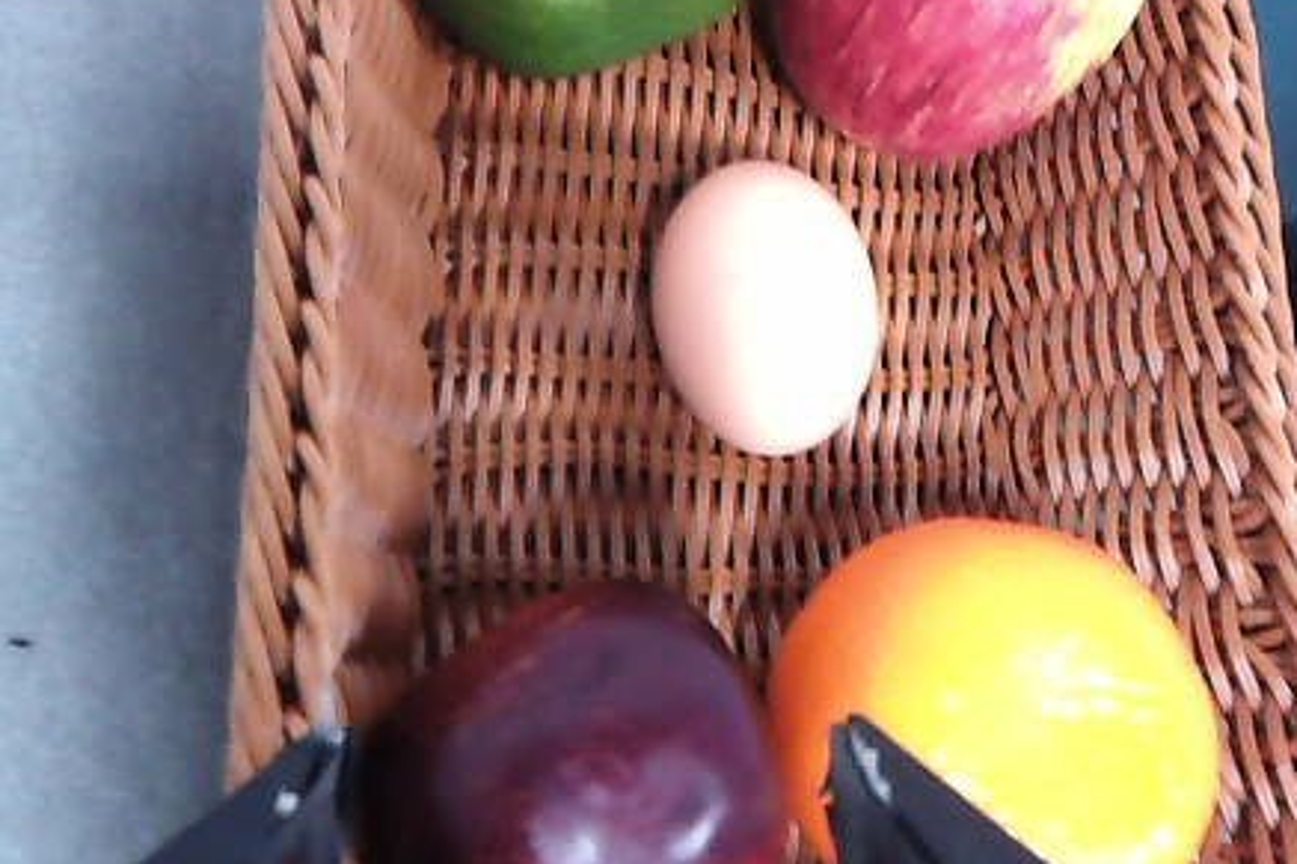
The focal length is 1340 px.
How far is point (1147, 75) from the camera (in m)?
0.289
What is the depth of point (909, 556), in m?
0.239
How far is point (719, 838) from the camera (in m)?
0.205
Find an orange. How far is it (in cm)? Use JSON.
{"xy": [998, 645], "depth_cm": 22.5}
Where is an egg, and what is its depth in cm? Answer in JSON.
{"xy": [761, 262], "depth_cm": 25.4}
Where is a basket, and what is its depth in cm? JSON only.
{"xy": [470, 440], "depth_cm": 27.1}
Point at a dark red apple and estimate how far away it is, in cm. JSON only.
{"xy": [571, 812], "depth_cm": 19.8}
